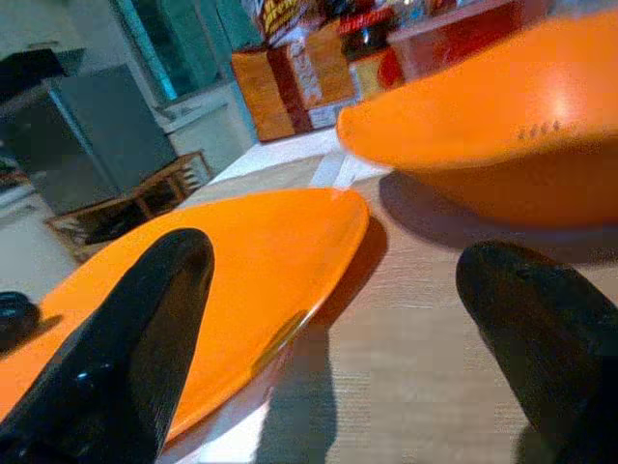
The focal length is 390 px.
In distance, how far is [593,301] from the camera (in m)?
0.067

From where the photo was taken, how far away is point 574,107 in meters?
0.219

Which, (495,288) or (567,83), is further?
(567,83)

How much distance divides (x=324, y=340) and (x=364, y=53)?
332 mm

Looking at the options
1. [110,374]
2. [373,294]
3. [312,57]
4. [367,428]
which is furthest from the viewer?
[312,57]

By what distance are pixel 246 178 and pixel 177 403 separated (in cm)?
34.7

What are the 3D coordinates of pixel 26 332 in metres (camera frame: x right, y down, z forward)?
(-0.165, 0.061, 0.227)

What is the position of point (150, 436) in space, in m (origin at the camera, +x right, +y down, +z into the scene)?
(-0.027, 0.035, 0.066)

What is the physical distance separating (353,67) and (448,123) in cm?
20.6

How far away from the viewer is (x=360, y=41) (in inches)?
15.35

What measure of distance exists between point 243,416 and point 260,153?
42.5 cm

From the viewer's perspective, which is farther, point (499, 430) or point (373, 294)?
point (373, 294)

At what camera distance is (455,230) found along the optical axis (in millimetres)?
184

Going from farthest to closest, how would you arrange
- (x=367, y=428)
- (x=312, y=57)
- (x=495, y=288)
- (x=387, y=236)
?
(x=312, y=57) → (x=387, y=236) → (x=367, y=428) → (x=495, y=288)

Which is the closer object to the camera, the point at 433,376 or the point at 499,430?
the point at 499,430

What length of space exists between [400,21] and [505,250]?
38.5 centimetres

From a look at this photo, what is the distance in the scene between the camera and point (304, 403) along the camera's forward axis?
12.7cm

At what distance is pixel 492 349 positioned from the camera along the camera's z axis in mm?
92

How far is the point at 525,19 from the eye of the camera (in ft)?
0.883

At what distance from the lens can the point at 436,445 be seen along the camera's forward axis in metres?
0.100

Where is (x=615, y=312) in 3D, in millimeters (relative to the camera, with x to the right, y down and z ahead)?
(51, 14, 65)

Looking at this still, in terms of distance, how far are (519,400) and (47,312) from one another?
0.267 meters

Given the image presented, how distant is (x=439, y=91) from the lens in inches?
9.56
